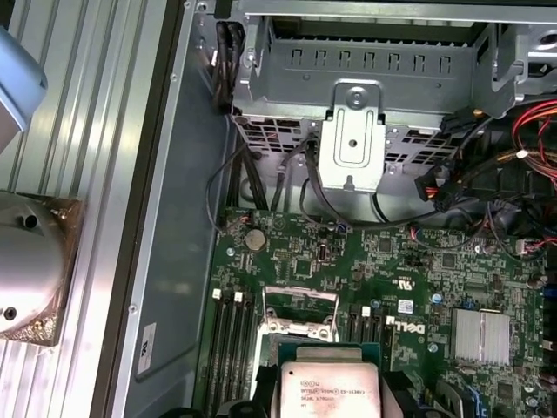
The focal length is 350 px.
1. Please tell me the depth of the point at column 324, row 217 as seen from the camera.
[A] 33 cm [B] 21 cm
[A] 33 cm
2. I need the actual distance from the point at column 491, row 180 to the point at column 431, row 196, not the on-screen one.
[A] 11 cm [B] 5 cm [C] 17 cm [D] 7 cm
[B] 5 cm
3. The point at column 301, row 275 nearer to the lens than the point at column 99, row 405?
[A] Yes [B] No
[B] No
